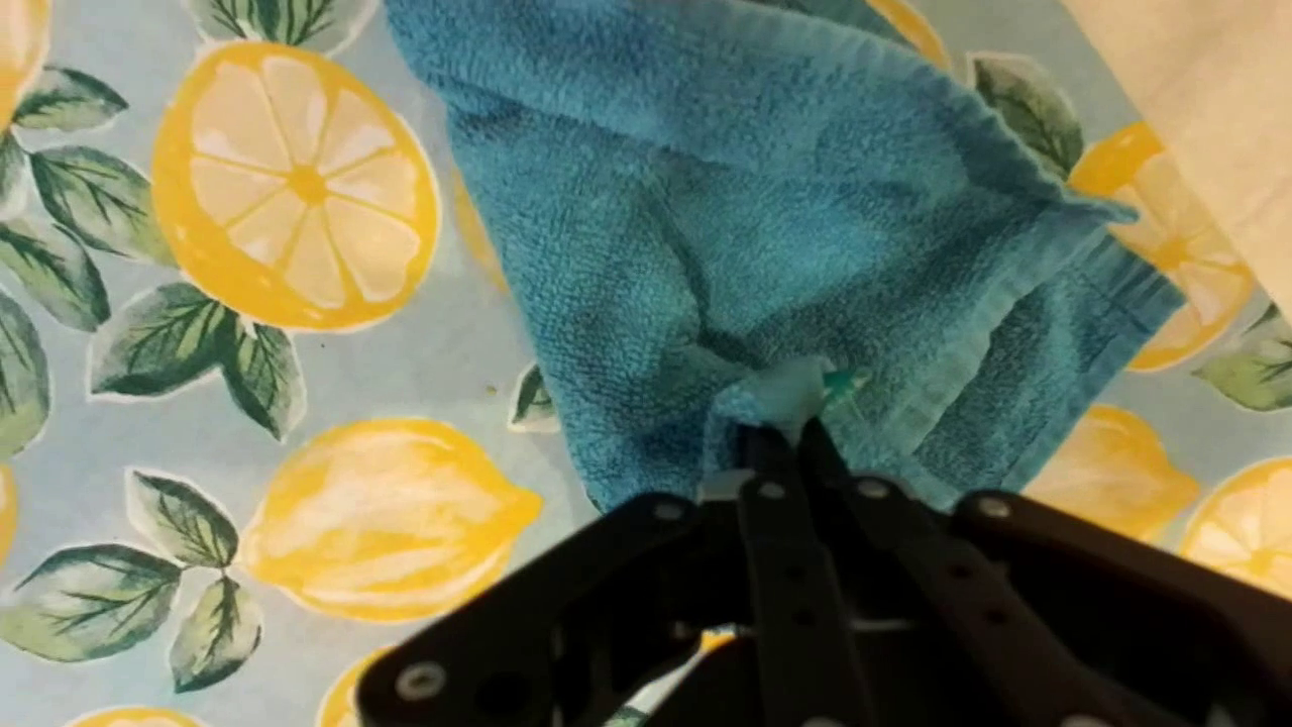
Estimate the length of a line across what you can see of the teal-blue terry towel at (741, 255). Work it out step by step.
True span ≈ 18.9 cm
Edges: (499, 255), (1136, 255)
Span in the image = 1136 − 499 = 637 px
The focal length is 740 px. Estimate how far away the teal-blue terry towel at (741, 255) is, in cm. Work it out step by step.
Depth = focal length × true span ÷ span in the image = 740 × 18.9 ÷ 637 = 22.0 cm
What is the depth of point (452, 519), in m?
0.230
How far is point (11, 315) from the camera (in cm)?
21.0
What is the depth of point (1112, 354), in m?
0.229
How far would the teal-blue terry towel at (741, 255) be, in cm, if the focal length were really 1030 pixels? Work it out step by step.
Depth = focal length × true span ÷ span in the image = 1030 × 18.9 ÷ 637 = 30.6 cm
